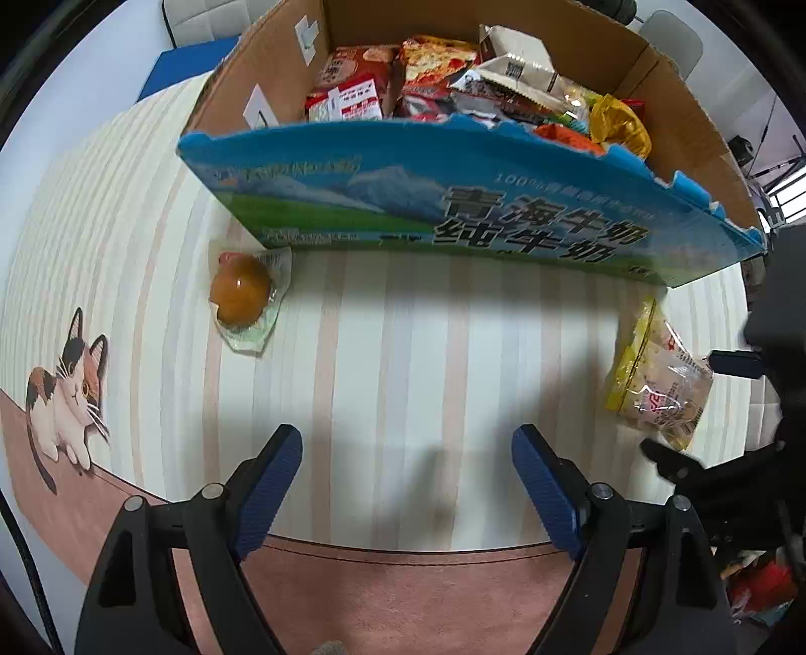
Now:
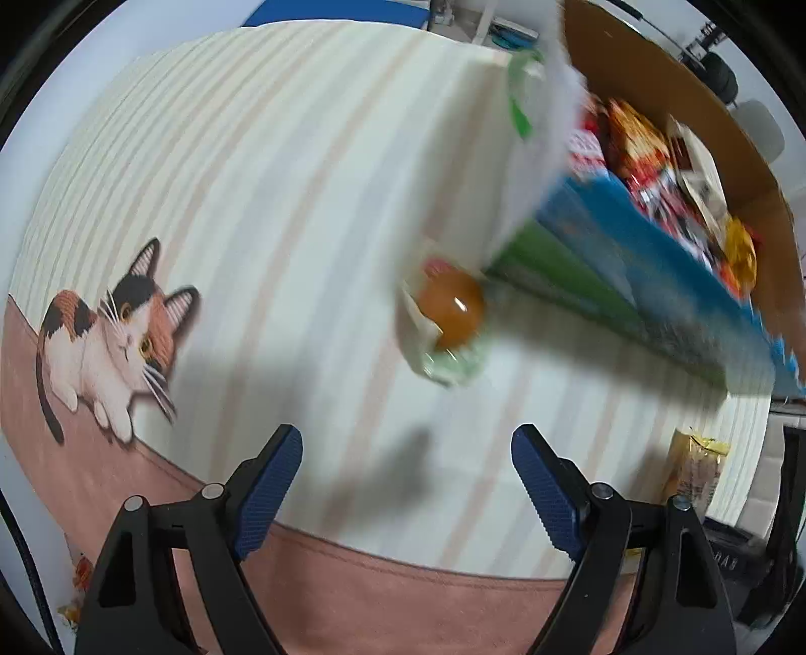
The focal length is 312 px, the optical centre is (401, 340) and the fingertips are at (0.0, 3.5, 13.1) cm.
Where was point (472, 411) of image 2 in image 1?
[285, 372]
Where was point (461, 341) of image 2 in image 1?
[259, 313]
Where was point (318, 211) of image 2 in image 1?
[162, 252]
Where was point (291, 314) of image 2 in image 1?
[154, 333]
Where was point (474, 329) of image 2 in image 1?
[265, 298]
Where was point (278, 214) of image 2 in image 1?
[141, 263]
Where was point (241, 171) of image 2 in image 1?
[119, 239]
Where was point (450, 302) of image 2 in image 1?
[227, 283]
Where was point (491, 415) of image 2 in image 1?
[304, 372]
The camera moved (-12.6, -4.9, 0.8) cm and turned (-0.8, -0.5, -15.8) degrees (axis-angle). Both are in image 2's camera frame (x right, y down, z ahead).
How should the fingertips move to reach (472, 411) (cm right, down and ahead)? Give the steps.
Match in image 1: (285, 372)
Lens distortion: small
With the camera's turn undone = (285, 372) rotated by (0.8, 0.5, 15.8) degrees = (284, 335)
Shift in x = 284 - 472 = -188 px
Pixels from centre = 284 - 401 = -117 px
Depth = (focal length * move right - pixels from centre * move ahead) / shift = (312 * (-12.6) - (-117) * 0.8) / (-188) = (-3931.2 - (-93.6)) / (-188) = -3837.6 / (-188) = 20.4 cm
Right of the camera ≈ 4.8 cm
Down from the camera ≈ 4.8 cm
Offset = (right, down, depth) - fingertips = (4.8, 4.8, 20.4) - (0.0, 3.5, 13.1) = (4.8, 1.3, 7.3) cm
Would the fingertips close on that exact spot? no
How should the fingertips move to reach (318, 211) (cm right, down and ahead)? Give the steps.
Match in image 1: (162, 252)
Lens distortion: too large to triangulate
Depth by eye ≈ 20.7 cm
Right of the camera ≈ -6.1 cm
Down from the camera ≈ -9.4 cm
Offset = (right, down, depth) - fingertips = (-6.1, -9.4, 20.7) - (0.0, 3.5, 13.1) = (-6.1, -12.9, 7.6) cm
Would the fingertips close on that exact spot? no
